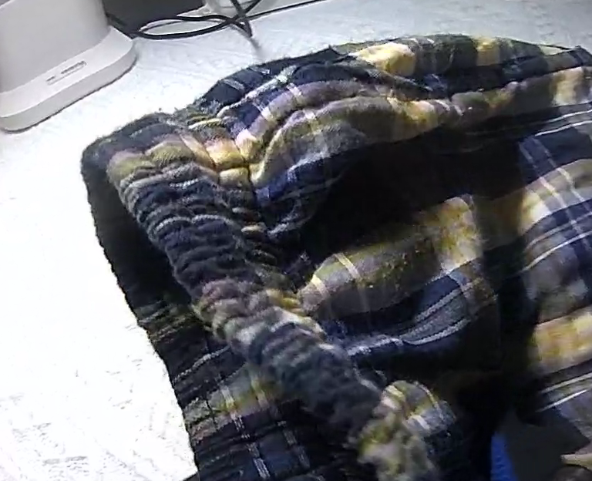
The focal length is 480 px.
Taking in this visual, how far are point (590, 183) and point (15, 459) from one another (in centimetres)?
19.3

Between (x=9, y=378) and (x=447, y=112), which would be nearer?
(x=447, y=112)

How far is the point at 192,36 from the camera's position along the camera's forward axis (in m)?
0.296

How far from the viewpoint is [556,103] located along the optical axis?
0.134 metres

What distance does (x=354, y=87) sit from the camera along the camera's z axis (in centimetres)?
9.4

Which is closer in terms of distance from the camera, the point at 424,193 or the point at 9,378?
the point at 424,193

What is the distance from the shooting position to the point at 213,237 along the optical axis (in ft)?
0.245

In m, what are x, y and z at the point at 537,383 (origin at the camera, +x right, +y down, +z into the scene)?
(0.056, 0.034, 0.098)

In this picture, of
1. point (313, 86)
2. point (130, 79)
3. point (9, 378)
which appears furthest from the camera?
point (130, 79)

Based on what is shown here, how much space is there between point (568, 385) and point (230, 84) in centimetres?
10.3

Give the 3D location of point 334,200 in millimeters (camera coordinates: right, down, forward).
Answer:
(7, -8, 88)

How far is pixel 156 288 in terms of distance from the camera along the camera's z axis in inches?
3.20

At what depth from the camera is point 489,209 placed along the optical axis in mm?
109

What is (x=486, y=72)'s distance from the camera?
122mm

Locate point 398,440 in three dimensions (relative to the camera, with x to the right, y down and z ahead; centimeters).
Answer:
(1.4, 2.9, 6.4)

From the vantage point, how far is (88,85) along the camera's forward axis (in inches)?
10.18

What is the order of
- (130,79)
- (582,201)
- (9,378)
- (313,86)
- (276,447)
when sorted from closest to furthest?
(276,447) < (313,86) < (582,201) < (9,378) < (130,79)

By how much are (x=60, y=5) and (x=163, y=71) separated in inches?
3.64

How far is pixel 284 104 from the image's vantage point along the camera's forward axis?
0.288ft

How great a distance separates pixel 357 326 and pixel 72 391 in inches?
4.08

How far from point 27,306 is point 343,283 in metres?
0.136

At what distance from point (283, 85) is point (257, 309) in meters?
0.045

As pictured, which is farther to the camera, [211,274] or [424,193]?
[424,193]
